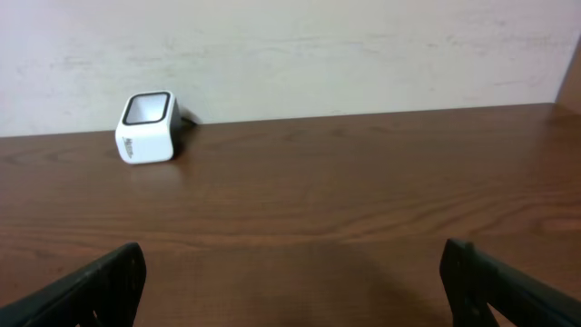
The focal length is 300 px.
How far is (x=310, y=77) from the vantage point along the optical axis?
56.6 cm

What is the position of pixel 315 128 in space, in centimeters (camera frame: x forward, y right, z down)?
(56.0, 5.2, -6.4)

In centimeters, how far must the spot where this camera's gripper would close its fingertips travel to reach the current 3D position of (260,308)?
18.6

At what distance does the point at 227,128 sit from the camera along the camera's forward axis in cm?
58.8

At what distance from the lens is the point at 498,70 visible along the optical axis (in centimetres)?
56.2

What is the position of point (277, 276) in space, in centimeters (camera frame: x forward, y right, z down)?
(28.3, -1.0, 11.0)

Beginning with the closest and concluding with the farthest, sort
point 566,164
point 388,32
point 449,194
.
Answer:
point 449,194 → point 566,164 → point 388,32

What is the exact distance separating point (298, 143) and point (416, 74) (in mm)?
269

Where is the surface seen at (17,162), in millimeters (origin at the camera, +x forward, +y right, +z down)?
(530, -490, 0)

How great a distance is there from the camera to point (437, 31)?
20.63 inches

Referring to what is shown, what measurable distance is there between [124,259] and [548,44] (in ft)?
2.419

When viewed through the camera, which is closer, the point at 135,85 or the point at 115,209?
the point at 115,209

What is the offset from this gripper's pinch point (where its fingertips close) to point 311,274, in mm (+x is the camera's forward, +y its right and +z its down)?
(187, 23, 73)

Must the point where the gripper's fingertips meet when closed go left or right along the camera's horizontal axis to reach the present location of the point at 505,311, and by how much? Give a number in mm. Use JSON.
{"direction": "right", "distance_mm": 51}

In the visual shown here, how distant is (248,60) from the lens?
0.549m

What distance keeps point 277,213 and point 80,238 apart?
0.237 meters

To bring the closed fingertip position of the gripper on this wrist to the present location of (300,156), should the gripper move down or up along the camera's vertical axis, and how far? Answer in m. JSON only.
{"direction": "up", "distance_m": 0.044}

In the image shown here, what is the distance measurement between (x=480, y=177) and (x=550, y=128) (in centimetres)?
23.3

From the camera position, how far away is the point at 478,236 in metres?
0.306

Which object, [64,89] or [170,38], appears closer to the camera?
[170,38]

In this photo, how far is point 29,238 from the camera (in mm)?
355

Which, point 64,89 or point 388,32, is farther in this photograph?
point 64,89

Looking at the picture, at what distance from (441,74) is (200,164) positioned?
47.9cm

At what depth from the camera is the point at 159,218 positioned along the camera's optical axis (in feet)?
1.210

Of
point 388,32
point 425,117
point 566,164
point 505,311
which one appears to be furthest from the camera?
point 425,117

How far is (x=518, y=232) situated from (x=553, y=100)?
1.491ft

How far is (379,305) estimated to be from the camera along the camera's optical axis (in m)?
0.250
